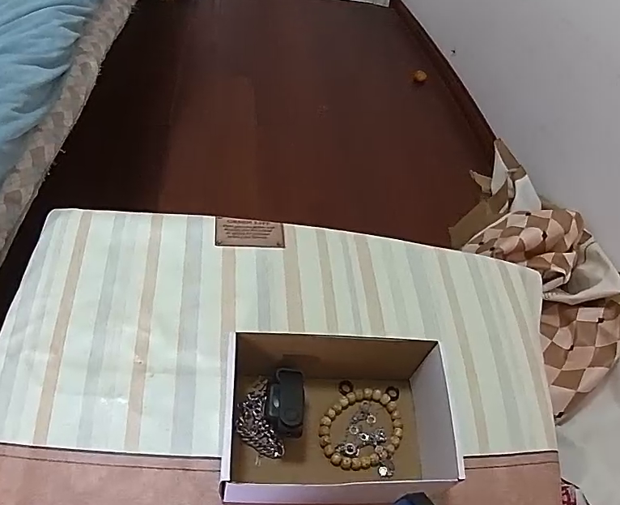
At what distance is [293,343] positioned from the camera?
1.293 feet

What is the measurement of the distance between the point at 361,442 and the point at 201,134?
114.9 cm

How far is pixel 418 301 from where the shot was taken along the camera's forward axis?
523mm

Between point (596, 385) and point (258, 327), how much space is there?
28.89 inches

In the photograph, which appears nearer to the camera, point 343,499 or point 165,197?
point 343,499

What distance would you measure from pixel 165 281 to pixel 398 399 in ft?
0.84

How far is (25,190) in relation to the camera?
0.58 metres

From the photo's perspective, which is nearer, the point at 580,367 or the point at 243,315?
the point at 243,315

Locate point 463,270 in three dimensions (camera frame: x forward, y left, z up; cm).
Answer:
(56.7, -18.1, -1.5)

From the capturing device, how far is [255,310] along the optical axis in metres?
0.48

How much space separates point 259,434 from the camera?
394 mm

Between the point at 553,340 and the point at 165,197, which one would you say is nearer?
the point at 553,340

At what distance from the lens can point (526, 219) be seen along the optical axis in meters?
0.93

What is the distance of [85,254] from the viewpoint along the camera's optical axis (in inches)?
19.30

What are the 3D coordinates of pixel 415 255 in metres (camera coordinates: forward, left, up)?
(0.566, -0.122, -0.001)

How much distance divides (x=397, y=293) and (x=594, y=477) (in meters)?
0.53

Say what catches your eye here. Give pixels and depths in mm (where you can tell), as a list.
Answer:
- shallow cardboard box (433, 414): 398 mm
- wooden bead bracelet (329, 430)
- silver chain (256, 430)

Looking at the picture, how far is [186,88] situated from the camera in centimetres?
154.2
